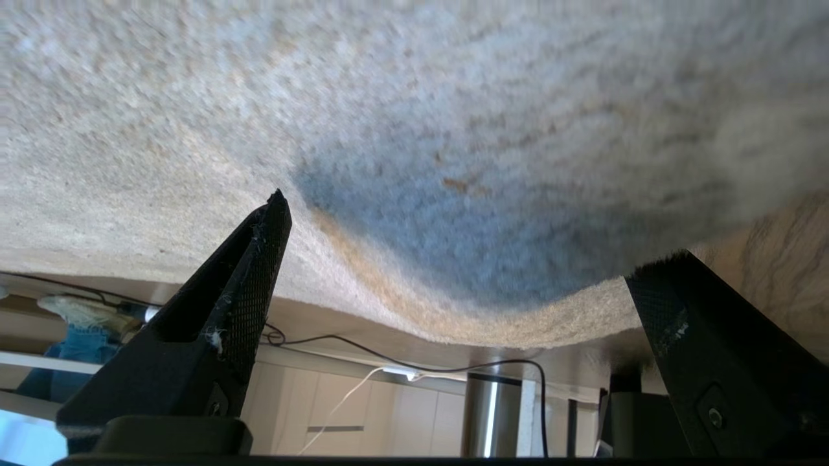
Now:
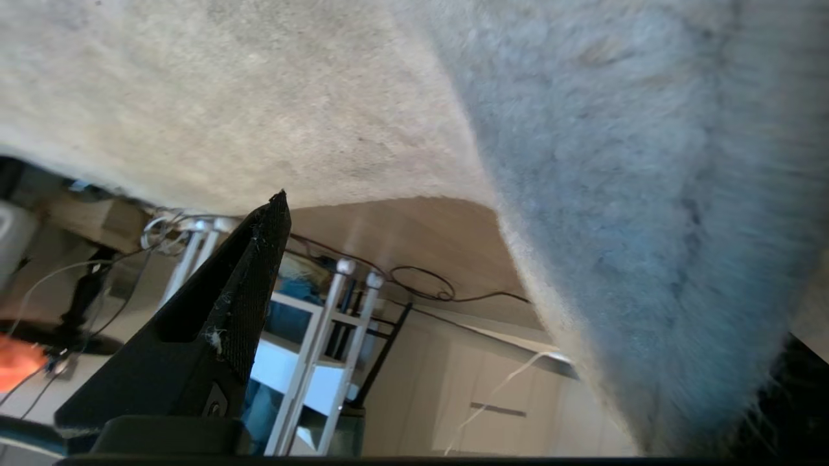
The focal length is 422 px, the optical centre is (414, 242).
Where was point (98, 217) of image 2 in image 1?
out of view
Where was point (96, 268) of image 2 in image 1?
out of view
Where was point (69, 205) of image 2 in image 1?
out of view
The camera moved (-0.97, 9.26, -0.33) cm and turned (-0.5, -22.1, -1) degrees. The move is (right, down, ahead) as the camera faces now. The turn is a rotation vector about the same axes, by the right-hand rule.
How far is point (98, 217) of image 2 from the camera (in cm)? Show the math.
In image 1: out of view, so can't triangulate
Estimated depth ≈ 126.7 cm
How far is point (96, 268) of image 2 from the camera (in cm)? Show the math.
In image 1: out of view, so can't triangulate
Estimated depth ≈ 165.5 cm
